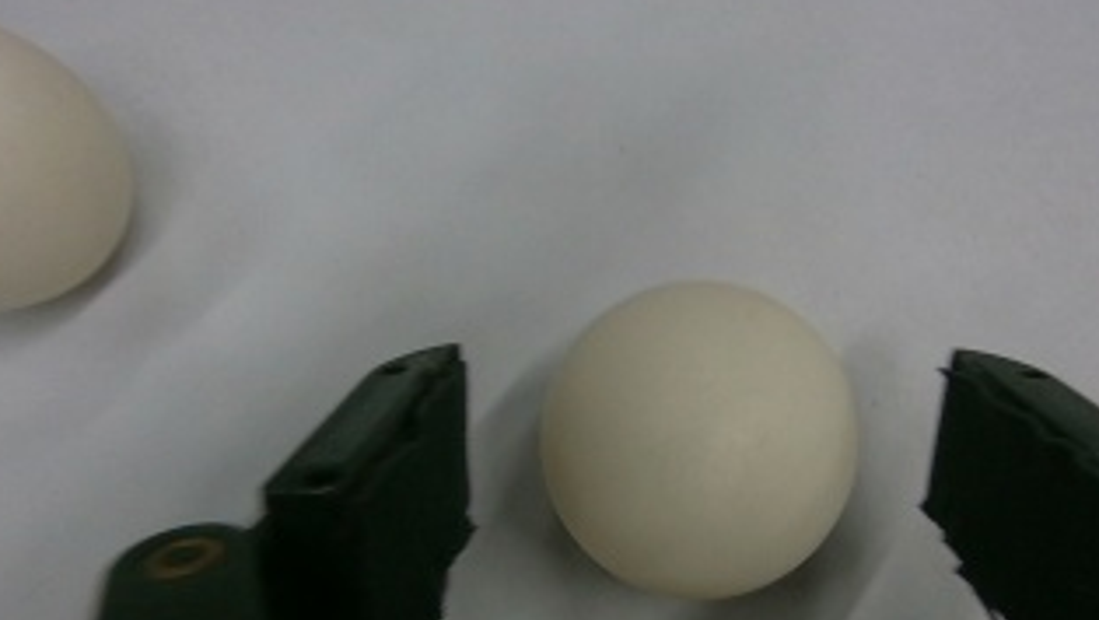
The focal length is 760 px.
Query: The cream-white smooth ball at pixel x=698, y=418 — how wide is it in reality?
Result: ~38mm.
